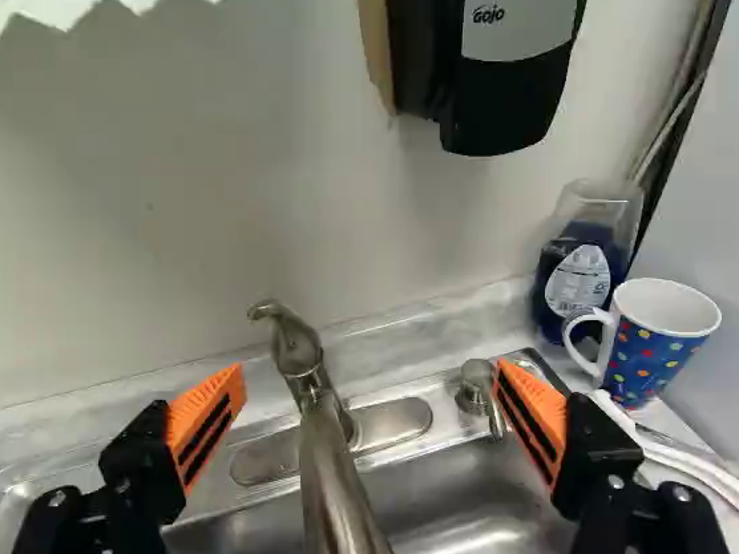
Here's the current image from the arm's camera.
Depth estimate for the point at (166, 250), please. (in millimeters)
I'd estimate 328 mm.
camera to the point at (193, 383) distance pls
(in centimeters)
Its depth is about 40.4 cm.
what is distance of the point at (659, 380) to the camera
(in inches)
About 13.2 in from the camera.
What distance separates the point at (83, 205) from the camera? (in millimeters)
Its depth is about 286 mm.
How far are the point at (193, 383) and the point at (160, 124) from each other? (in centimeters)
About 30.4 cm apart.
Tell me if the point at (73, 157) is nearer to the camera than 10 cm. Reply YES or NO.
NO
